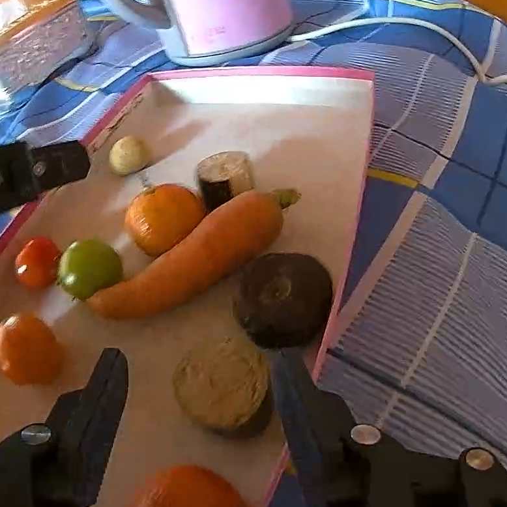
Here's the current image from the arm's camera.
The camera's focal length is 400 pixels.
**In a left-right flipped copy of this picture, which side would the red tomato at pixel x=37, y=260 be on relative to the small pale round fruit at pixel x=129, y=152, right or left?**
Right.

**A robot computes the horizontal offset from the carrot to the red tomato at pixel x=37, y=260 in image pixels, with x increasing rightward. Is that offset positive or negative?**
Negative.

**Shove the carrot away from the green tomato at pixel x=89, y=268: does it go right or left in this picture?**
Right.

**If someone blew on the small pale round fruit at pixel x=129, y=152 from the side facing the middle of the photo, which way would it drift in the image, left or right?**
Left.

